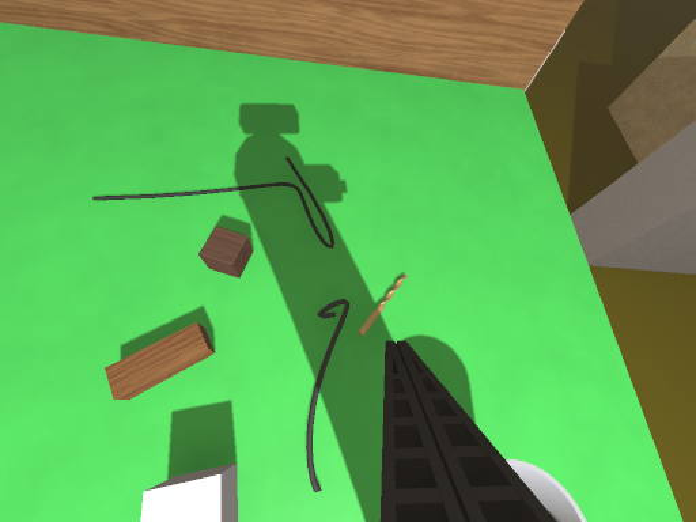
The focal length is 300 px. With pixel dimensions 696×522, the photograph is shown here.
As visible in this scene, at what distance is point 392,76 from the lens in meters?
0.504

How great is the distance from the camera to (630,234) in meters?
1.272

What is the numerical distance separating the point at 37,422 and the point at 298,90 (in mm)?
489

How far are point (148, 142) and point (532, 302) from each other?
515mm

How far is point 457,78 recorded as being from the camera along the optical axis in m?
0.528

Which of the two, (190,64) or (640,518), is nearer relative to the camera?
(640,518)

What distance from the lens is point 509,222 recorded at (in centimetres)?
38.9

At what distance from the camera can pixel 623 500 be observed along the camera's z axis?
26.1 centimetres

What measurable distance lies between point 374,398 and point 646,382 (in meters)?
1.623

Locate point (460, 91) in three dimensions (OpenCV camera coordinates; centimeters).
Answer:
(19.2, -28.9, 50.5)

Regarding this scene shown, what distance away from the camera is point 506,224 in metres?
0.386

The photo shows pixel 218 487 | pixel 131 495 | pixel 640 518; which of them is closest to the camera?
pixel 218 487

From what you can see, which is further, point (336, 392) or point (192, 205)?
point (192, 205)

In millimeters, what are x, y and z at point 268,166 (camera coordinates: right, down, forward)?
(-104, -124, 388)

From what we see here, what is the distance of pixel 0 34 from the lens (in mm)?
448

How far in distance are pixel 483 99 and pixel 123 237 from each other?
0.565 meters

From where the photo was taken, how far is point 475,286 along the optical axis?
1.119 feet
